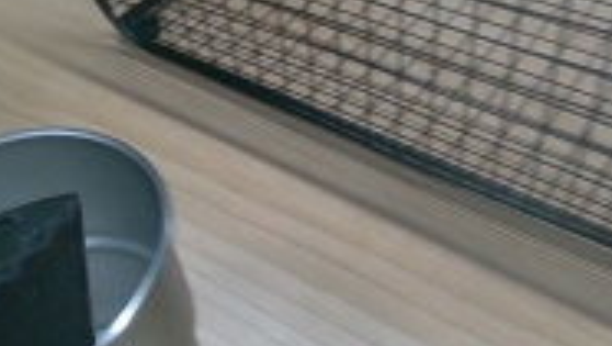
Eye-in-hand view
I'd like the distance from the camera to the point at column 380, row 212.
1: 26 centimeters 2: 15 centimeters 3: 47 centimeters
1: 26 centimeters
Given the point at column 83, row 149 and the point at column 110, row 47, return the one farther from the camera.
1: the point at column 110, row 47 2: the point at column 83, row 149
1: the point at column 110, row 47
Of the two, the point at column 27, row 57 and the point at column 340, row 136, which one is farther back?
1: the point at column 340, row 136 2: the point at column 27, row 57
2: the point at column 27, row 57
